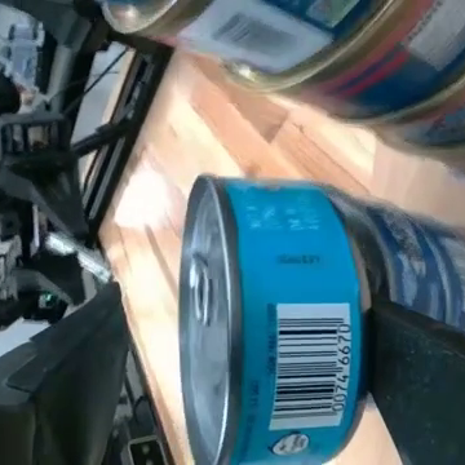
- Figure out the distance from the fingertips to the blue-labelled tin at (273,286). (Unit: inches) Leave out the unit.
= 0.7
